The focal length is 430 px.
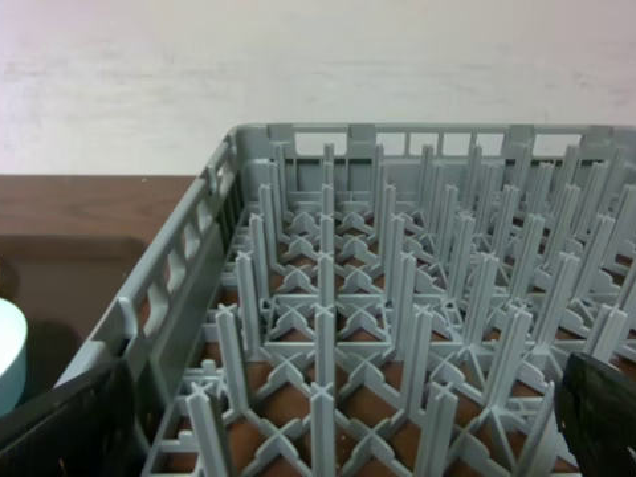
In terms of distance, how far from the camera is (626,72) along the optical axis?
52.3cm

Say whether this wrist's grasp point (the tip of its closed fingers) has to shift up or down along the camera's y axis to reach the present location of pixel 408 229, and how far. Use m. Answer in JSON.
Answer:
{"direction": "up", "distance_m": 0.044}

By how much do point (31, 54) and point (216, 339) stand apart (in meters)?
0.462

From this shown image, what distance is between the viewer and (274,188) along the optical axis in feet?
1.443

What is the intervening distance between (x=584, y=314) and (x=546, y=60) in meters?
0.349

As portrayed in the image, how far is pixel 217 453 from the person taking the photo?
0.669 ft

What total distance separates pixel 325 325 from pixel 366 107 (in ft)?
1.298

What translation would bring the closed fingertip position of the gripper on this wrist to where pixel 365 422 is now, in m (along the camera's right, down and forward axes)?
(0.026, 0.082, 0.176)

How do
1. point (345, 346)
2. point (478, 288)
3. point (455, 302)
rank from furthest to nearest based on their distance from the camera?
point (455, 302)
point (345, 346)
point (478, 288)

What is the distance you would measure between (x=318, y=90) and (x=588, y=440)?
1.728 feet

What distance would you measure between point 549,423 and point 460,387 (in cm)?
9.5

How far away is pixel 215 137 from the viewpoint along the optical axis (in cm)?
58.7

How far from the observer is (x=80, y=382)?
0.085 metres

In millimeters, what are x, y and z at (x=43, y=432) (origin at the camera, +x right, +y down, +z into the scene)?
(-45, 32, 73)

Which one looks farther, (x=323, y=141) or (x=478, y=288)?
(x=323, y=141)

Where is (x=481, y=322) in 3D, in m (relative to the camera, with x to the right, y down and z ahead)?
(0.115, 0.059, 0.296)

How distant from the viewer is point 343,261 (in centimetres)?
41.9

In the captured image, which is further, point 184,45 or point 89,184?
point 89,184

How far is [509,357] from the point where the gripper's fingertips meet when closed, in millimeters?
184

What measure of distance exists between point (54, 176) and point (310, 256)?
43.3 centimetres

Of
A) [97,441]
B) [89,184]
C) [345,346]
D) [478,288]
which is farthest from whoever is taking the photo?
[89,184]

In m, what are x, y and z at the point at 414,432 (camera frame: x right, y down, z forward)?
(0.060, 0.120, 0.264)

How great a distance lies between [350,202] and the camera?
1.657ft

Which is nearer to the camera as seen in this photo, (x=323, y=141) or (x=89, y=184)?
(x=323, y=141)

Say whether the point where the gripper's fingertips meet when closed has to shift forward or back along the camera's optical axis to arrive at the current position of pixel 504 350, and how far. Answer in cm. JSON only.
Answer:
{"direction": "forward", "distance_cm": 14.5}

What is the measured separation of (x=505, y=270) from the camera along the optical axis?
38.6 centimetres

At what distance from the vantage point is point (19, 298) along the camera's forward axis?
38.8cm
